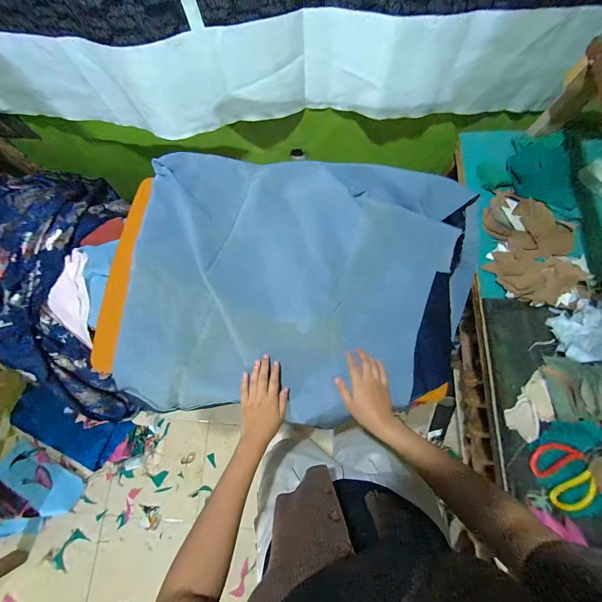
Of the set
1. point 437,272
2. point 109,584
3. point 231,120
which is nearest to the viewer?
point 437,272

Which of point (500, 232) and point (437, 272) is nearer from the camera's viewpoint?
point (437, 272)

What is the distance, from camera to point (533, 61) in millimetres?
612

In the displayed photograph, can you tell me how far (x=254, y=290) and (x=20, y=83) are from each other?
900 millimetres

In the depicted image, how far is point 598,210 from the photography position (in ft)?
2.23

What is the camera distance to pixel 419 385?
511 millimetres

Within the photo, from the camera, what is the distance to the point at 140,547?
3.452ft

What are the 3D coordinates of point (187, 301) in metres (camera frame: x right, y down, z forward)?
(-0.236, 0.001, 0.533)

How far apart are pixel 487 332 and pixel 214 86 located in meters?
0.94

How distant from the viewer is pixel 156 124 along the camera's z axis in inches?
28.68

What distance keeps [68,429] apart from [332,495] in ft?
4.51

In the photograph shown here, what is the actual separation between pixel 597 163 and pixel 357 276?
70.8 centimetres

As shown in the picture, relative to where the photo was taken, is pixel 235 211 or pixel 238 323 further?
pixel 235 211

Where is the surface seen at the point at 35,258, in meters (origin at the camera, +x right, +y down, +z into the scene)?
(-0.739, -0.118, 0.714)

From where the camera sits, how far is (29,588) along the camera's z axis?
103.5 centimetres

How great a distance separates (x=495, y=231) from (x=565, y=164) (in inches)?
9.76

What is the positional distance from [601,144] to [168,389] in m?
1.17

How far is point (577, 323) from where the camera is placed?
0.58 m

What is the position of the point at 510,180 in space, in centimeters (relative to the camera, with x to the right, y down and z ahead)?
(56.3, -32.3, 68.9)

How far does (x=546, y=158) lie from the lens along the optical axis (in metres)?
0.70

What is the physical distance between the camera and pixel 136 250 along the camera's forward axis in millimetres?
542

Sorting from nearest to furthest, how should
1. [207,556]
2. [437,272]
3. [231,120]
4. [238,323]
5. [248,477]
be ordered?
[207,556], [248,477], [238,323], [437,272], [231,120]
